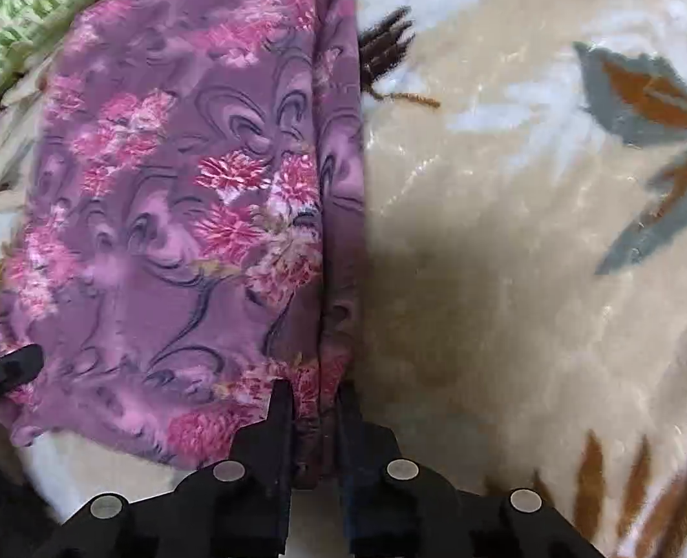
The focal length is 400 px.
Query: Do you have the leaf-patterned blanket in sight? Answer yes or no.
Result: yes
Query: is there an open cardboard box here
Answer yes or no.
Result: no
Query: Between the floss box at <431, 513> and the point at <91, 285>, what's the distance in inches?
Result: no floss box in this image
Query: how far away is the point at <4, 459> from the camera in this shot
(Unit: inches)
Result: 8.0 inches
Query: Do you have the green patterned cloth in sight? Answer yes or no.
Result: yes
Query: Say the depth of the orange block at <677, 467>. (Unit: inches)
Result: not in frame
